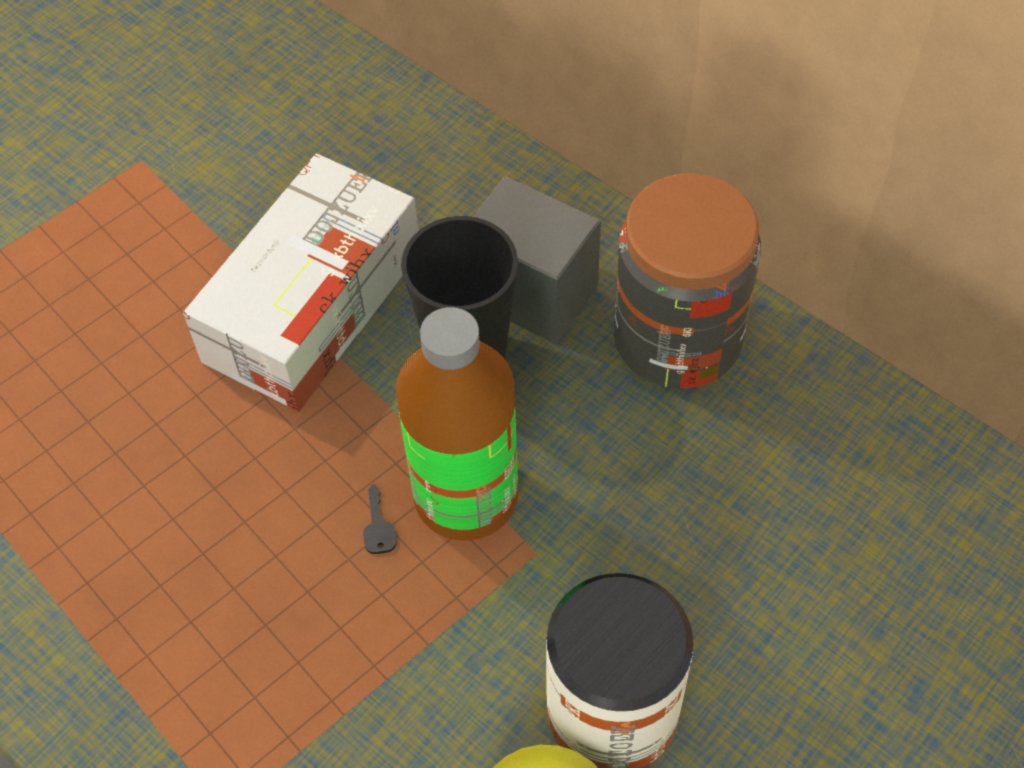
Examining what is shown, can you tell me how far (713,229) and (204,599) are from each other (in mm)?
370

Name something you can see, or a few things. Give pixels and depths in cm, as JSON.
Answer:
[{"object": "jar", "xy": [685, 279], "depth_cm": 85.8}, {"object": "bottle", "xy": [459, 428], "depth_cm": 79.6}]

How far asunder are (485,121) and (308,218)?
0.599ft

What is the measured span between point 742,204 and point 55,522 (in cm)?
45.8

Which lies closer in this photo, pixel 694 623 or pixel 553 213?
pixel 694 623

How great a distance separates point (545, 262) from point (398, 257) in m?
0.117

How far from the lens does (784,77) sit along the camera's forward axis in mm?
1119

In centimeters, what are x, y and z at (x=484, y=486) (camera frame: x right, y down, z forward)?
(-1.6, 5.8, 85.2)

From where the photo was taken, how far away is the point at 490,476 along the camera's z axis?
84.6 centimetres

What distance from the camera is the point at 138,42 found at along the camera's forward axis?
1129 mm

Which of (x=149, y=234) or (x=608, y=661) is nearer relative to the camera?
(x=608, y=661)

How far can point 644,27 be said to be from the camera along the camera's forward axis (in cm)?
119.1

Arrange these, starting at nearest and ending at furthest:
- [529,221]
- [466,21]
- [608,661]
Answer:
[608,661]
[529,221]
[466,21]

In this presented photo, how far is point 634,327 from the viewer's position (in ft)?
3.015

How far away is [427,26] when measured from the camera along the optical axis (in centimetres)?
141.0

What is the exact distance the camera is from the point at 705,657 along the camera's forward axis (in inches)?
33.97

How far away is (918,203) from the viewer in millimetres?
1113

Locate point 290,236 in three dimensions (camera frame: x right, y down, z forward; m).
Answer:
(-0.141, -0.094, 0.955)
